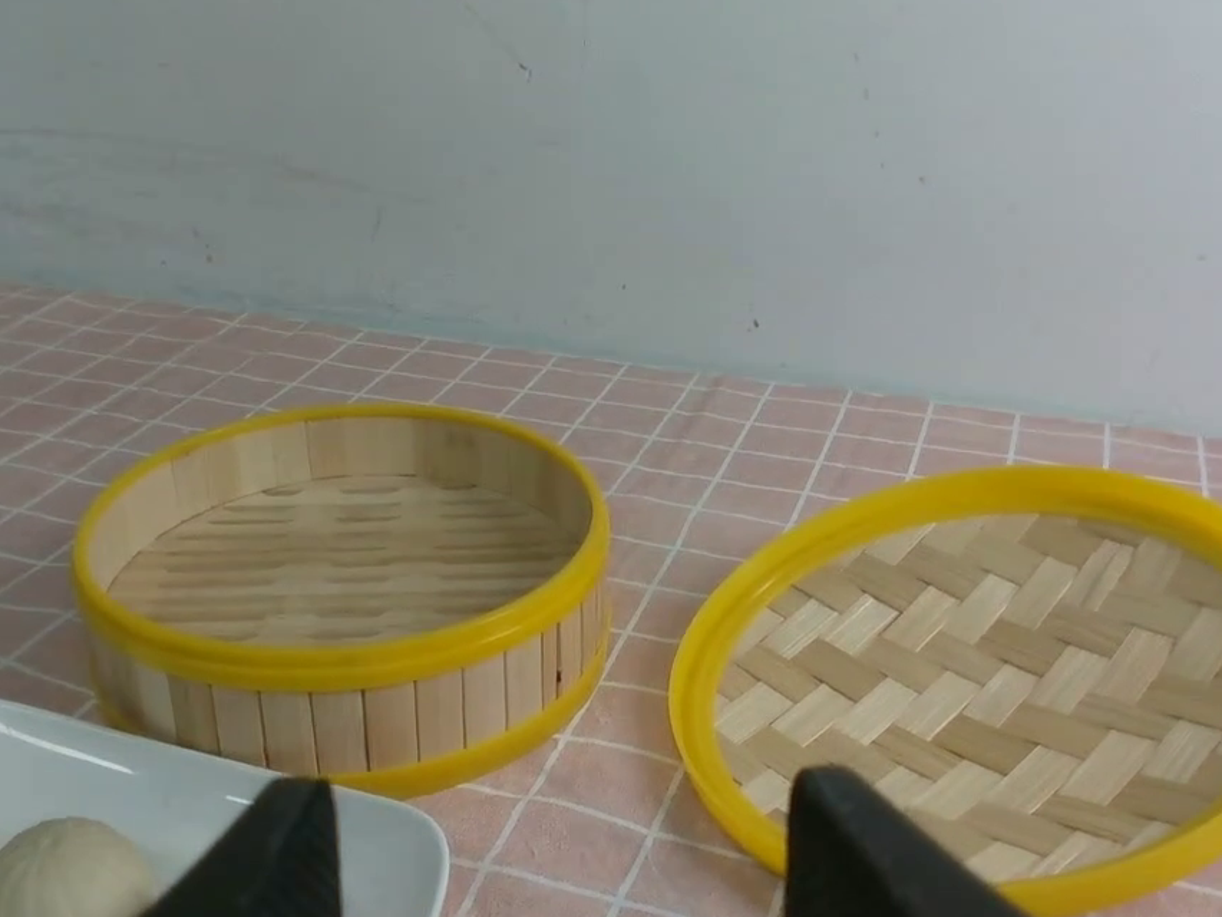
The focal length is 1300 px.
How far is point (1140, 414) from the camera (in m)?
0.759
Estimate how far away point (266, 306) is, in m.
0.965
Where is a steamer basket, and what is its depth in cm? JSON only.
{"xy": [342, 560], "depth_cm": 59.7}
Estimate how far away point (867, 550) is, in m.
0.563
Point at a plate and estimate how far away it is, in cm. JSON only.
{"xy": [3, 764], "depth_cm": 49.5}
